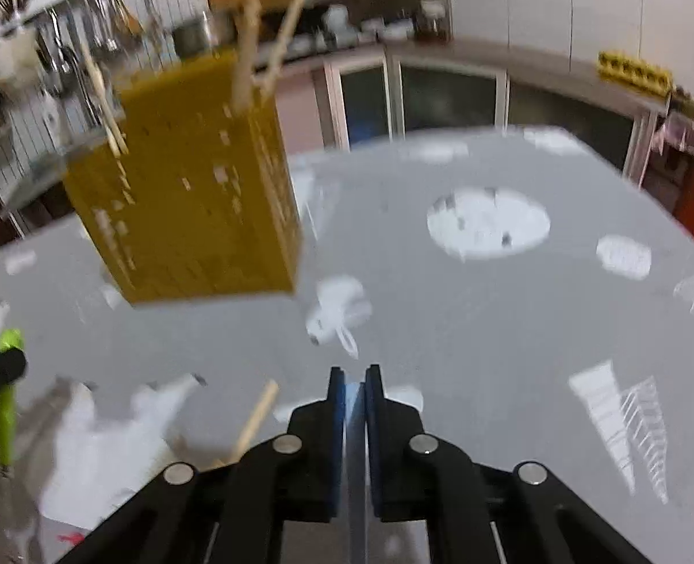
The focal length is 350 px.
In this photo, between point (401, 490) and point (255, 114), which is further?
point (255, 114)

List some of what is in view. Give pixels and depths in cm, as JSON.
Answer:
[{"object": "thin grey utensil handle", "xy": [356, 481], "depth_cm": 10.6}]

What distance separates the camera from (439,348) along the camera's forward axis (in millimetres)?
201

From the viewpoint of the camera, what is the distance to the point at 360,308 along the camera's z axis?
23.1cm

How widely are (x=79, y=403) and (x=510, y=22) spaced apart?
193.7 cm

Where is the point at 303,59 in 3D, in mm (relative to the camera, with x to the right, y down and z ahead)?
(-158, -803, 1094)

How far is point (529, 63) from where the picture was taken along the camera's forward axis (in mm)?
883

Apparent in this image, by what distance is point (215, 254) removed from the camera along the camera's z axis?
23.0 cm

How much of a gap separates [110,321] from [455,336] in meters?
0.271

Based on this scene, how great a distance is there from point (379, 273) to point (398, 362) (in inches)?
2.95

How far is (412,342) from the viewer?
207 mm

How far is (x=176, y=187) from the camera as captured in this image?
0.194 meters

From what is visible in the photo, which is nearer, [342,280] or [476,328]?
[476,328]

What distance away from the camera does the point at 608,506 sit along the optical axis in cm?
11.2

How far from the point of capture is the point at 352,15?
154.8 cm

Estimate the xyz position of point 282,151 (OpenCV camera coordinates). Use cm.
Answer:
(-4.7, -9.5, 24.2)

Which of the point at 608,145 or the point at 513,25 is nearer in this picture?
the point at 608,145

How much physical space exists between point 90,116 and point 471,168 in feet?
4.796
